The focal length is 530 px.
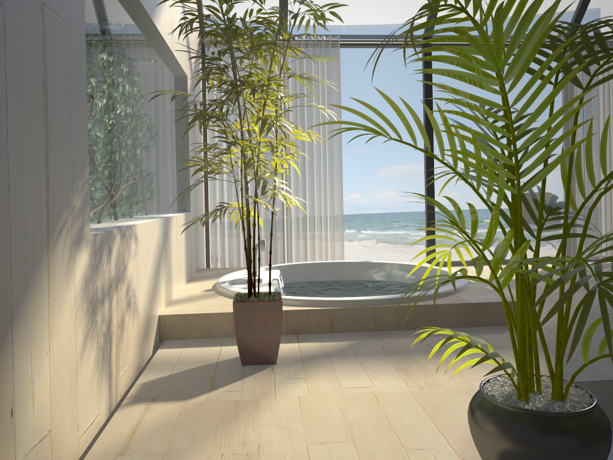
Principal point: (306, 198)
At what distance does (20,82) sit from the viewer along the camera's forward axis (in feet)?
3.75

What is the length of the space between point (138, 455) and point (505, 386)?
97cm

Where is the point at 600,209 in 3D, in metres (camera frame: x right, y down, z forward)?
(2.72, 0.11, 4.92)

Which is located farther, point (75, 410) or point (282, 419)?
point (282, 419)

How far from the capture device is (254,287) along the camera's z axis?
2.23 metres

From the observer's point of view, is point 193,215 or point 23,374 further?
point 193,215

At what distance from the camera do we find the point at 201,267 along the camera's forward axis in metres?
4.37

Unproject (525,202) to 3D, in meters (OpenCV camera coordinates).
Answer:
(0.58, 0.01, 1.39)

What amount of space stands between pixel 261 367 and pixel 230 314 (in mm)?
512

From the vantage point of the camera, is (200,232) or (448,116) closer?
(200,232)

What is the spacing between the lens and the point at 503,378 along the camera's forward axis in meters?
1.30

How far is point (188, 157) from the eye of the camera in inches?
149

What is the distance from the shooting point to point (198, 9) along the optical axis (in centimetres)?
452

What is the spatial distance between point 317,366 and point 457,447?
0.79 meters

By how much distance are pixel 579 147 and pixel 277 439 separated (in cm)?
110

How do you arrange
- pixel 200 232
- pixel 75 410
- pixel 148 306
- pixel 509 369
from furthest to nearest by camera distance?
pixel 200 232 > pixel 148 306 > pixel 509 369 > pixel 75 410

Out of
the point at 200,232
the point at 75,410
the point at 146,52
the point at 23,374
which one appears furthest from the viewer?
the point at 200,232

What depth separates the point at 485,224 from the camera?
49.0ft

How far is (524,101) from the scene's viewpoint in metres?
14.7

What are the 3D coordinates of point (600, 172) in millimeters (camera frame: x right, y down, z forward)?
(2755, -238, 4962)

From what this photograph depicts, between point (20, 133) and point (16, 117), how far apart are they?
0.04 metres

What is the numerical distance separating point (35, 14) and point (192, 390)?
1323mm

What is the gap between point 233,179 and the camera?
15.4 ft
